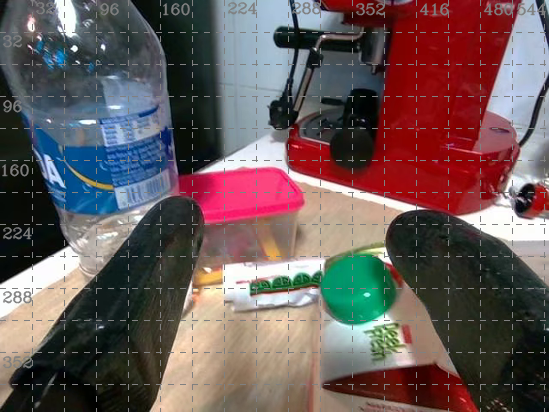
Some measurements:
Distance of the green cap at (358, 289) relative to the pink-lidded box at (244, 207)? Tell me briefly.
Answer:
Just about 11.7 centimeters.
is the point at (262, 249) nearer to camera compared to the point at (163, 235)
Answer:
No.
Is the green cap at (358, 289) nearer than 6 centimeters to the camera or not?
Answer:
No.
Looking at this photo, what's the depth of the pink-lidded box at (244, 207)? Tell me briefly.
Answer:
Around 23.2 centimeters.
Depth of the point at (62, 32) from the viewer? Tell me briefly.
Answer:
Close to 12.9 centimeters.
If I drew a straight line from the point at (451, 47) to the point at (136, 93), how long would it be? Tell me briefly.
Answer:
28.8 centimeters or so.
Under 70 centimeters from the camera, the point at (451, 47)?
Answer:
Yes.
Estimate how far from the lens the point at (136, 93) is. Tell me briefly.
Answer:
Close to 14.5 centimeters.
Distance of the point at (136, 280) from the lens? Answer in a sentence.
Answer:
It's 6.2 centimeters away.
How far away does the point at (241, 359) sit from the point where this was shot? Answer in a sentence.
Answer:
It's about 20.4 centimeters away.
